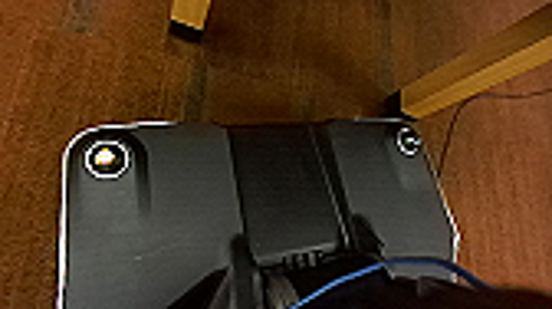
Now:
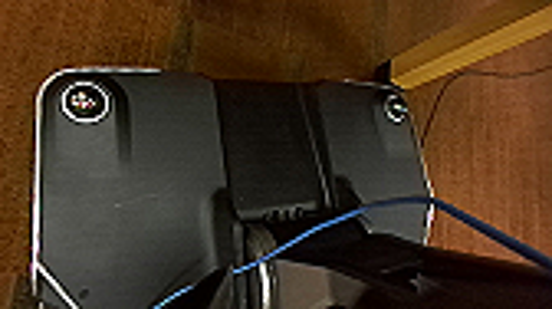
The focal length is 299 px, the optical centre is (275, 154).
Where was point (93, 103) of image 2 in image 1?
[114, 159]
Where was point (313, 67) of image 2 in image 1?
[323, 102]
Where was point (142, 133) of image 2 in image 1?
[161, 184]
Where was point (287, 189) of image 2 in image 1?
[304, 231]
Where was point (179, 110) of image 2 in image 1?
[195, 159]
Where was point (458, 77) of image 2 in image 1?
[471, 100]
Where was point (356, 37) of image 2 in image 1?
[363, 71]
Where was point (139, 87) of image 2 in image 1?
[157, 139]
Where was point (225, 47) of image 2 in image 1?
[237, 90]
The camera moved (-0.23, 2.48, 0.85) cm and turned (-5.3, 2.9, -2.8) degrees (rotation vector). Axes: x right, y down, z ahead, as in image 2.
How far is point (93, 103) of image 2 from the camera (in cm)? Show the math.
In image 1: (114, 159)
Lens distortion: small
With the camera's turn undone = (114, 159) rotated by (5.3, -2.9, 2.8) degrees = (94, 123)
Shift in y = 123 − 103 = 20 px
Pixels from centre = 123 − 154 = -31 px
Depth = (focal length × move down − pixels from centre × move ahead) / shift = (299 × 2.48 − (-31) × 0.85) / 20 = (741.52 − (-26.35)) / 20 = 767.87 / 20 = 38.4 cm
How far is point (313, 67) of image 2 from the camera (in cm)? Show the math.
In image 1: (323, 102)
Lens distortion: small
With the camera's turn undone = (323, 102) rotated by (5.3, -2.9, 2.8) degrees = (312, 76)
Shift in y = 76 − 67 = 9 px, too small to triangulate
Estimated depth ≈ 88.8 cm
